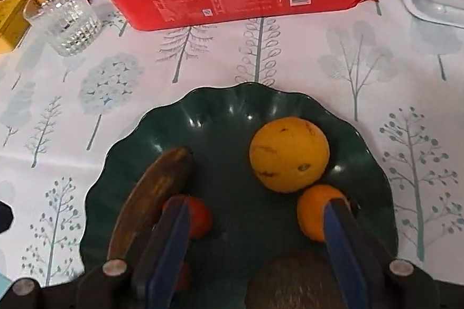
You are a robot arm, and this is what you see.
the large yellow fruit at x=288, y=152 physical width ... 52 mm
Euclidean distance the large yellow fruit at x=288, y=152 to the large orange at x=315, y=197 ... 34 mm
